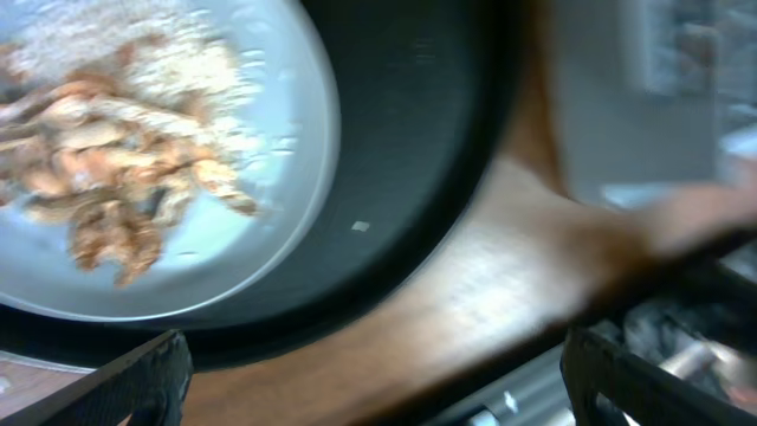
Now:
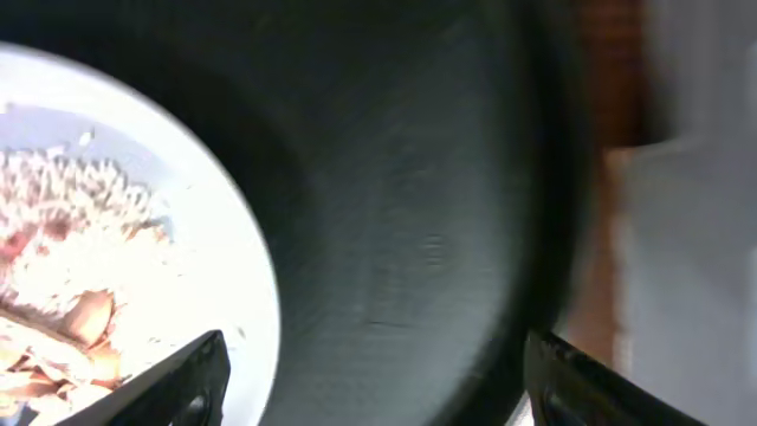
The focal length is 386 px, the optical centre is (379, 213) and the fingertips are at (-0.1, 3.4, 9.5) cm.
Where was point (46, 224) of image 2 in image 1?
[139, 38]
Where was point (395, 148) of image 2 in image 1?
out of view
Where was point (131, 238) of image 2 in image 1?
[205, 49]
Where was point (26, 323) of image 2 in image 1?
[151, 108]
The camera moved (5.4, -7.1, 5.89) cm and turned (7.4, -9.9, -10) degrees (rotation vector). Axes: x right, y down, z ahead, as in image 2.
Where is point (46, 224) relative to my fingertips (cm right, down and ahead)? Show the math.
In image 1: (139, 38)
Lens distortion: small
Corrected for the turn = (139, 38) rotated by (-7.4, 9.9, 10) degrees = (257, 78)
Disparity in x = 257 − 46 = 211 px
Pixels from centre = 257 − 379 = -122 px
Depth = (focal length × move right − pixels from centre × move ahead) ÷ disparity = (386 × 5.4 − (-122) × 5.89) ÷ 211 = (2084.4 − (-718.58)) ÷ 211 = 2802.98 ÷ 211 = 13.3 cm
Right of the camera ≈ -11.7 cm
Down from the camera ≈ 0.4 cm
From the fingertips = (right, down, depth) − fingertips = (-11.7, 0.4, 13.3) − (-0.1, 3.4, 9.5) = (-11.6, -3.0, 3.8) cm
Between the fingers? no
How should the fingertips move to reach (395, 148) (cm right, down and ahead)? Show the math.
In image 1: out of view, so can't triangulate
Depth ≈ 16.3 cm
Right of the camera = (x − centre x) × depth ÷ focal length = (395 − 379) × 16.3 ÷ 386 = 0.7 cm
Down from the camera = (y − centre y) × depth ÷ focal length = (148 − 213) × 16.3 ÷ 386 = -2.7 cm
From the fingertips = (right, down, depth) − fingertips = (0.7, -2.7, 16.3) − (-0.1, 3.4, 9.5) = (0.8, -6.1, 6.8) cm
Between the fingers? no
